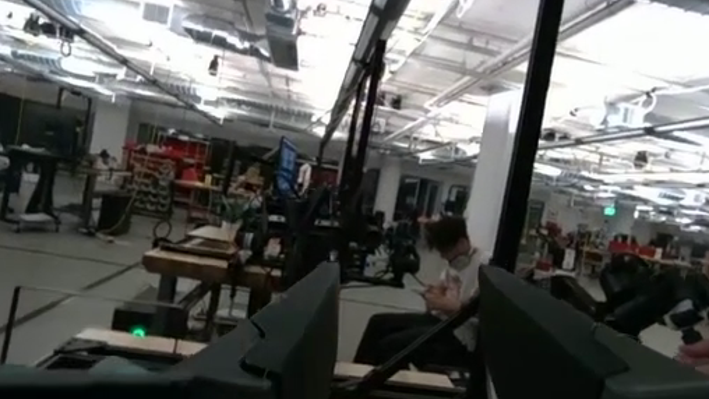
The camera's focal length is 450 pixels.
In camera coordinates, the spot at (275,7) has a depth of 4.5 m.
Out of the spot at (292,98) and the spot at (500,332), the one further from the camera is the spot at (292,98).
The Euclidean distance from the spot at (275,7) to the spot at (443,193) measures 2.8 m.
